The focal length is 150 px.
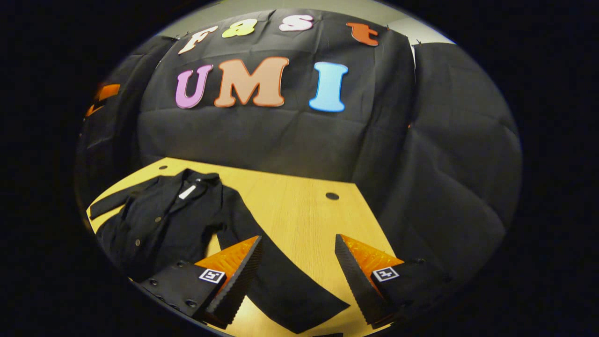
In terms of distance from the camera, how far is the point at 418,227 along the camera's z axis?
0.57 m

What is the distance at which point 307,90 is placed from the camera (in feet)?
1.99

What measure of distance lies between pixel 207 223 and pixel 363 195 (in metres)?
0.82

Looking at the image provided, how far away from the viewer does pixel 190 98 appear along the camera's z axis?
59.1 centimetres

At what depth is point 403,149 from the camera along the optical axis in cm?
74.0

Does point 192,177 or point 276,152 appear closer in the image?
point 192,177

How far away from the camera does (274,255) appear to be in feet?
0.95

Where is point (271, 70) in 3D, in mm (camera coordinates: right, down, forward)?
(-120, -617, 555)

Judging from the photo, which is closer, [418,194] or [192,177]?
[192,177]

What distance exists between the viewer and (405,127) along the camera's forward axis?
2.256 ft

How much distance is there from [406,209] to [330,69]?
91.4 cm

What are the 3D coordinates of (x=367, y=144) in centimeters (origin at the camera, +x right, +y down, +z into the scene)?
(37.0, -22.6, 72.6)

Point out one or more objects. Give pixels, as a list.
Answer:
- shirt (164, 224)

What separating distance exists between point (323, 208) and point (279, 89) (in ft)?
2.06

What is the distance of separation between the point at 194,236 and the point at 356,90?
35.75 inches

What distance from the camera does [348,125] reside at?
26.32 inches

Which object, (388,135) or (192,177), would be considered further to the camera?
(388,135)

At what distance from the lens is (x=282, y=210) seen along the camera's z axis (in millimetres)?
449
